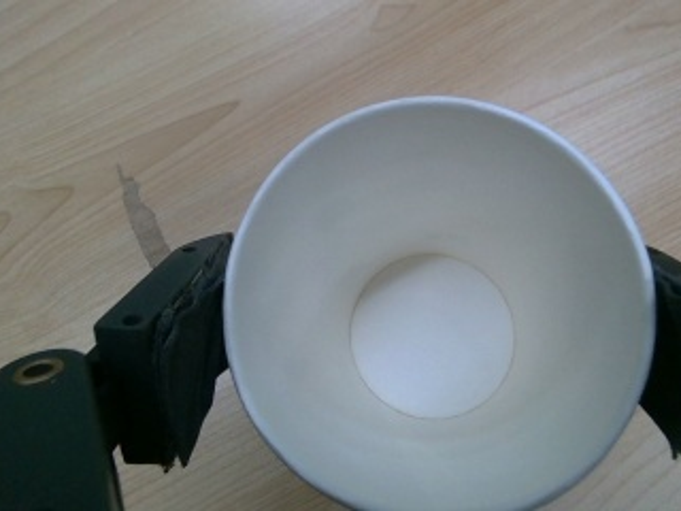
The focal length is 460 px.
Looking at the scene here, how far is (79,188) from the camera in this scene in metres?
0.181

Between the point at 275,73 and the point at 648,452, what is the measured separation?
0.189 meters

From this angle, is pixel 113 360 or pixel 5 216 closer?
pixel 113 360

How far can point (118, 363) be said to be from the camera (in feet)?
0.226

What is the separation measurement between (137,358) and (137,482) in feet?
0.348

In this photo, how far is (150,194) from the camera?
0.177 metres

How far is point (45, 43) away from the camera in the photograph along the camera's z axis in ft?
0.659

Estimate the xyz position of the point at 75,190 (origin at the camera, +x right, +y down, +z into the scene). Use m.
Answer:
(-0.101, -0.025, 0.180)

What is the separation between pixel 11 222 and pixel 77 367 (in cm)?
14.3

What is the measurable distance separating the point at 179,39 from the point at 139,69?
0.021m

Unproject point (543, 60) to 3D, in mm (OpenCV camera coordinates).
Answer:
(81, -78, 179)

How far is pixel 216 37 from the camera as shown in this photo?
0.195m

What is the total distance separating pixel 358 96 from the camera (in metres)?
0.181

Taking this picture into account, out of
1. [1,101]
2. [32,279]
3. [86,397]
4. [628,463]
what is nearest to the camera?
[86,397]

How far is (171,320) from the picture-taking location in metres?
0.073

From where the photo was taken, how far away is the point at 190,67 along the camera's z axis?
19.2 cm

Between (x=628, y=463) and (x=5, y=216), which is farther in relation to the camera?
(x=5, y=216)
